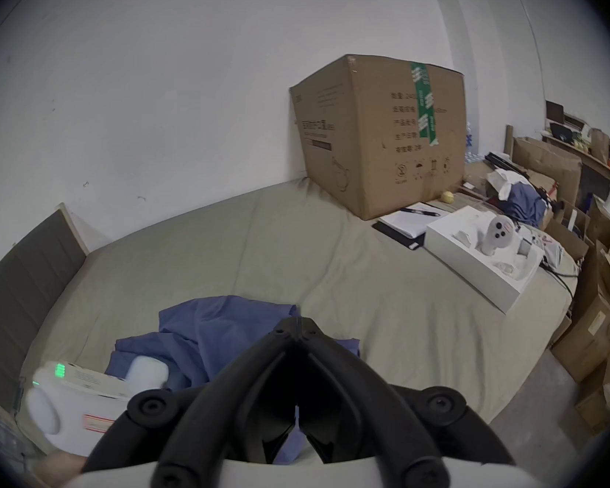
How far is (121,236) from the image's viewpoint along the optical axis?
3.030ft

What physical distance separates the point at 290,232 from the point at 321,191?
0.339m

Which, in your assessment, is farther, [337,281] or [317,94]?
[317,94]

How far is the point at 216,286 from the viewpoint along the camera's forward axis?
489 millimetres

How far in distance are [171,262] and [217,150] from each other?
0.614 meters

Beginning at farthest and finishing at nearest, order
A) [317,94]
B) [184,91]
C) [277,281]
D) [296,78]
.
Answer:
[296,78]
[184,91]
[317,94]
[277,281]

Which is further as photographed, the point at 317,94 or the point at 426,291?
the point at 317,94

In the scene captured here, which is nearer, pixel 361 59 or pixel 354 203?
pixel 361 59

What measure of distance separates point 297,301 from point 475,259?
0.388 m

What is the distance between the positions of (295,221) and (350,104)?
40.6cm

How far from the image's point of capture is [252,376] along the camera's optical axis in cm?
6.3

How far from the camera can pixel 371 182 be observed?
0.586m

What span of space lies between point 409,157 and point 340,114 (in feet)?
0.822

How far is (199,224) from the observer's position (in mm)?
823

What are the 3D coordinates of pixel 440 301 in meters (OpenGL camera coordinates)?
(0.271, -0.116, -0.354)

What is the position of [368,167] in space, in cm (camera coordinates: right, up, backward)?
(18.3, 21.5, -55.7)

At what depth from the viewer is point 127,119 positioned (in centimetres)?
65.0

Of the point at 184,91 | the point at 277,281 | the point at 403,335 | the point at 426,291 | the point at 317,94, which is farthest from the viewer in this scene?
the point at 184,91

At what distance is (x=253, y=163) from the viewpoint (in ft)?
3.314

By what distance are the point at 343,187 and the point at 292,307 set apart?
48.5 cm

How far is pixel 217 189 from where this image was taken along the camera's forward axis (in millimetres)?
1009

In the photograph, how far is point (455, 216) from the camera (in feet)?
1.526

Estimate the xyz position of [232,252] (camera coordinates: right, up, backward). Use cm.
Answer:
(-21.7, -2.6, -60.4)
